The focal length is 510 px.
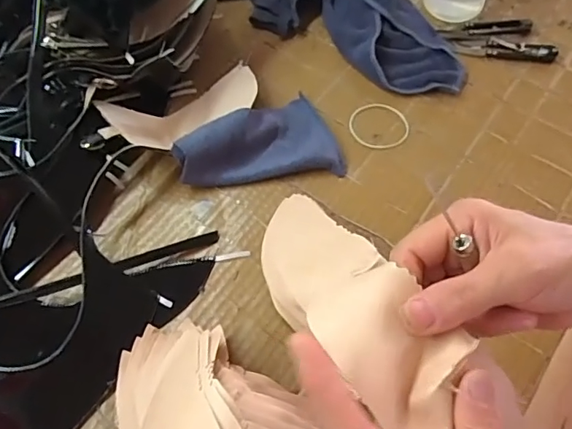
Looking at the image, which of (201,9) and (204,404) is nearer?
(204,404)

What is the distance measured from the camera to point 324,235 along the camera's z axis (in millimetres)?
392

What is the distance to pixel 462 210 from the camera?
0.263 meters

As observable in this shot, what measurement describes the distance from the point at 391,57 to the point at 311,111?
10.7 cm

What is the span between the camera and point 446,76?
0.503m

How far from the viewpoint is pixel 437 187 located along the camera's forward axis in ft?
1.469

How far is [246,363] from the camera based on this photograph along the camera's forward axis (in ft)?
1.255

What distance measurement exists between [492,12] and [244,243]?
380mm

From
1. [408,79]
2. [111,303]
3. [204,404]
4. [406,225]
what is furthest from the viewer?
[408,79]

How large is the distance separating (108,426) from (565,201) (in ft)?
1.331

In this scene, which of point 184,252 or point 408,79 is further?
point 408,79

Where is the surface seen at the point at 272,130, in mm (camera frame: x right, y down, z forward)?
(-13, -78, 470)

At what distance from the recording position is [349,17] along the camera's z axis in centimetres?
53.1

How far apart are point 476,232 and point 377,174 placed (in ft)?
0.682

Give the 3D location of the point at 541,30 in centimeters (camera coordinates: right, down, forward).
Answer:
(27.0, -19.4, 53.4)

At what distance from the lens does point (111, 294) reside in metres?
0.395

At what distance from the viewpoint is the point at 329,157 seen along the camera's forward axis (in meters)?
0.456

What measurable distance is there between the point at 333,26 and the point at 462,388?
16.59 inches

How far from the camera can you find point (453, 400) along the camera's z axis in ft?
0.729

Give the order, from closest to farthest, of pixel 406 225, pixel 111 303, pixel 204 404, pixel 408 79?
pixel 204 404
pixel 111 303
pixel 406 225
pixel 408 79

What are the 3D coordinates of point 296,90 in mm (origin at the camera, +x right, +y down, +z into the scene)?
(11, -123, 506)

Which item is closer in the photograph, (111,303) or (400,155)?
(111,303)

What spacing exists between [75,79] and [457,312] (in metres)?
0.376
